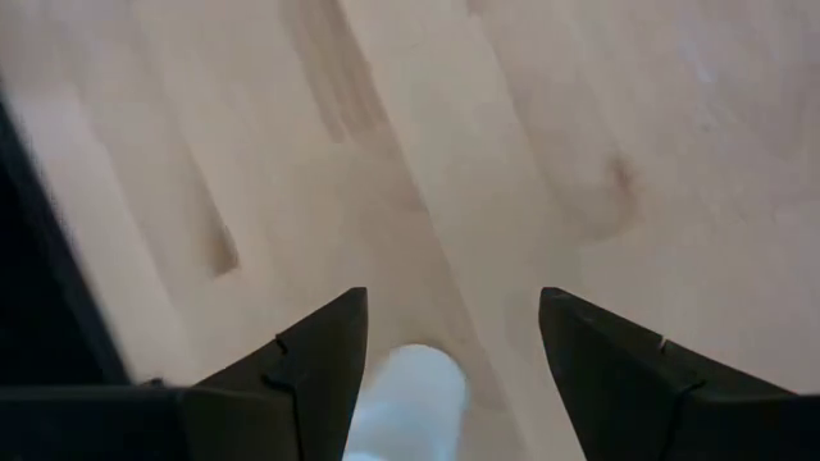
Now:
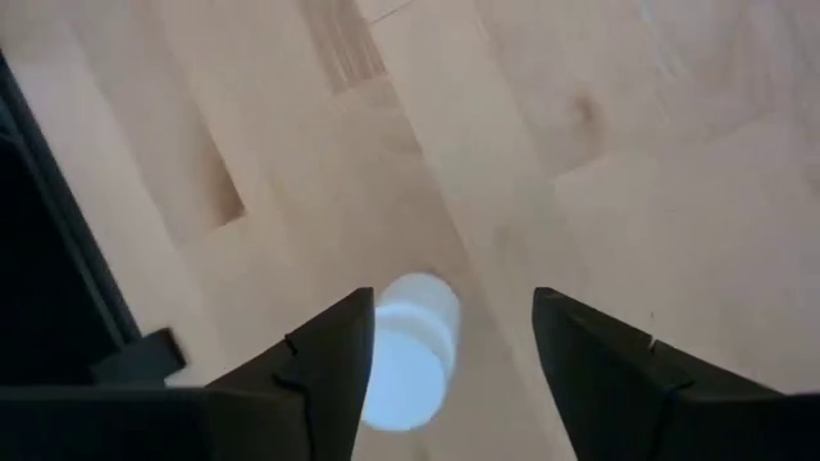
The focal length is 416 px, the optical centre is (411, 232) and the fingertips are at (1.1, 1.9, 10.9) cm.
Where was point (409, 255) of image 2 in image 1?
[408, 322]
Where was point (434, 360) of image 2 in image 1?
out of view
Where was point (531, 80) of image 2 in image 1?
[556, 138]
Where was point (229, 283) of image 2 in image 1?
[224, 337]
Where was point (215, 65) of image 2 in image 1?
[212, 113]
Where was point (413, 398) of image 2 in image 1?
out of view
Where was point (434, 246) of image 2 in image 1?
[437, 314]
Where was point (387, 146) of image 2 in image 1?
[389, 202]
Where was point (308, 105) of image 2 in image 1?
[305, 155]
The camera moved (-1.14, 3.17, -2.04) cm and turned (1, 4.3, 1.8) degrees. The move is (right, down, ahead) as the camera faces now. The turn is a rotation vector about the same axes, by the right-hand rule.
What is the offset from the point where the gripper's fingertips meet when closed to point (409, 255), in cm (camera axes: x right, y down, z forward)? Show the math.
Same point in image 1: (408, 322)
Lens distortion: small
Corrected for the turn = (408, 322) rotated by (-1, -4.3, -1.8) degrees = (380, 330)
Disparity in y = 330 - 255 = 75 px
Pixels from centre = 330 - 232 = 98 px
Depth = (focal length * move down - pixels from centre * move ahead) / disparity = (416 * 3.17 - 98 * (-2.04)) / 75 = (1318.72 - (-199.92)) / 75 = 1518.64 / 75 = 20.2 cm
Right of the camera = (x - centre x) * depth / focal length = (409 - 411) * 20.2 / 416 = -0.1 cm
Down from the camera = (y - centre y) * depth / focal length = (255 - 232) * 20.2 / 416 = 1.1 cm
From the fingertips = (right, down, depth) - fingertips = (-0.1, 1.1, 20.2) - (1.1, 1.9, 10.9) = (-1.2, -0.8, 9.3) cm
Between the fingers? no
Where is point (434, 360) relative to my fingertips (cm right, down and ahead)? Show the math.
Same point in image 1: out of view, so can't triangulate
Depth ≈ 14.0 cm
Right of the camera = (x - centre x) * depth / focal length = (434 - 411) * 14.0 / 416 = 0.8 cm
Down from the camera = (y - centre y) * depth / focal length = (360 - 232) * 14.0 / 416 = 4.3 cm
From the fingertips = (right, down, depth) - fingertips = (0.8, 4.3, 14.0) - (1.1, 1.9, 10.9) = (-0.3, 2.4, 3.1) cm
Between the fingers? no
